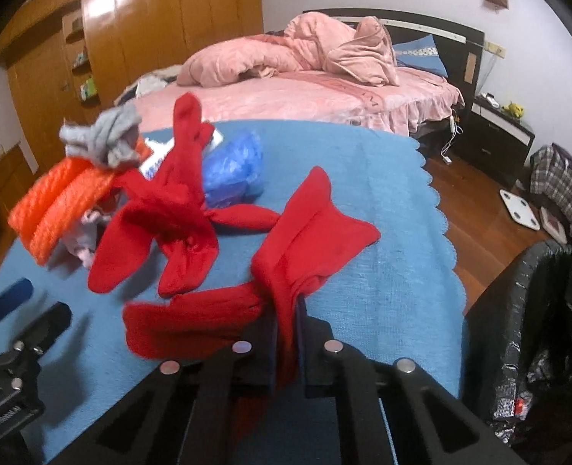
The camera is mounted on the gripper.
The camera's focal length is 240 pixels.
depth reading for the spot at pixel <350, 65> (millimetres):
713
the spot at pixel <268, 61> distance from the spot at pixel <461, 386> (millimetres):
1108
point-to-point distance the spot at pixel <258, 246>–the spot at pixel <350, 65> (millimetres):
901
range to the spot at pixel <258, 246> (millimetres):
159
the spot at pixel <461, 386> distance from viewpoint (millimetres):
84
3D distance between the spot at pixel <280, 60> and the spot at pixel <175, 131> (millimetres):
1008
camera-nearest of the spot at pixel <415, 65> and the spot at pixel <268, 61>:
spot at pixel <268, 61>
the spot at pixel <175, 131> z distance from camera (millimetres):
125
